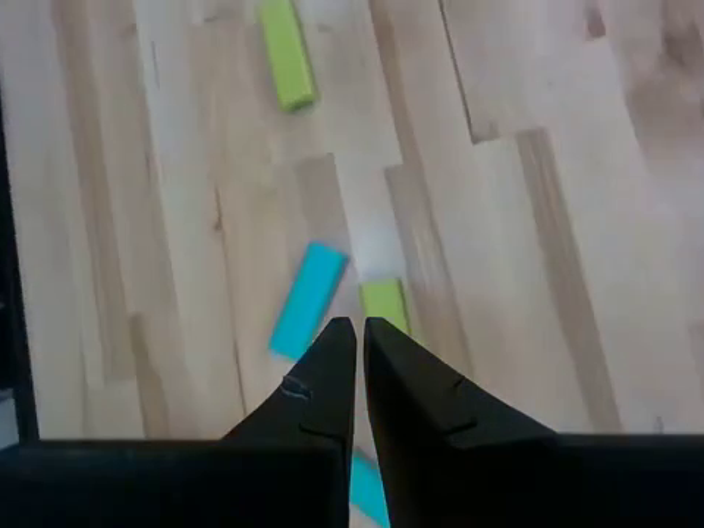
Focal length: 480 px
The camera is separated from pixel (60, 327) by 36.2 cm.
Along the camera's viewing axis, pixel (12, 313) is 37.3 cm out.
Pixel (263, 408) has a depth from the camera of 6.5 cm.
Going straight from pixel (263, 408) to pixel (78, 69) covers 41.0 cm.
